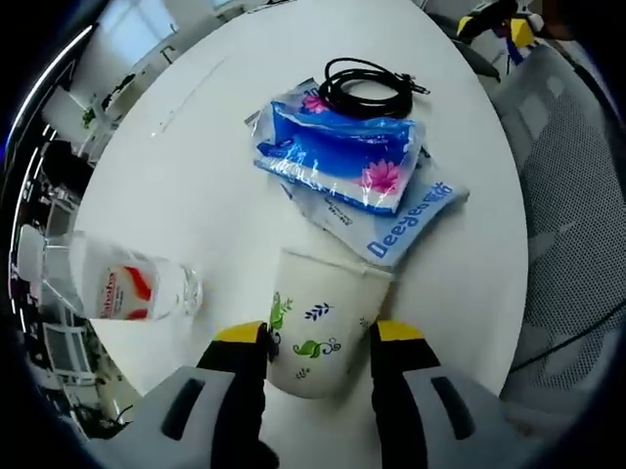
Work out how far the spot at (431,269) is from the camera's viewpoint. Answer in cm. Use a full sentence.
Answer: The photo places the spot at (431,269) at a depth of 14.0 cm.
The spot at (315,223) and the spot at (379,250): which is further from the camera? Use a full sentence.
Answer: Between the spot at (315,223) and the spot at (379,250), the object deeper in the scene is the spot at (315,223).
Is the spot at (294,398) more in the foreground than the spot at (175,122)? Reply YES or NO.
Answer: YES
